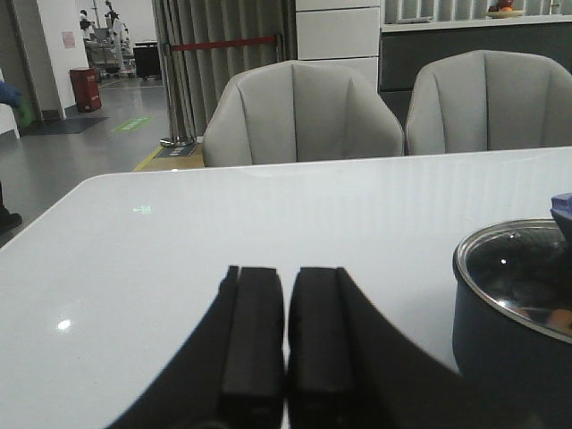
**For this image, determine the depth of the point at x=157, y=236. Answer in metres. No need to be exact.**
0.60 m

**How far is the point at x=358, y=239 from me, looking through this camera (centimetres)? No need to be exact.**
56 cm

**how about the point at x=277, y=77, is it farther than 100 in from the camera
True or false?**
false

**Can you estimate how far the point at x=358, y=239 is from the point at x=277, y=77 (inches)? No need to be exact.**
27 in

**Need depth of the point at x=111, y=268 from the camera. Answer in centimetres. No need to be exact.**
53 cm

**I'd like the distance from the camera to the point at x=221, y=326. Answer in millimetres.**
84 mm

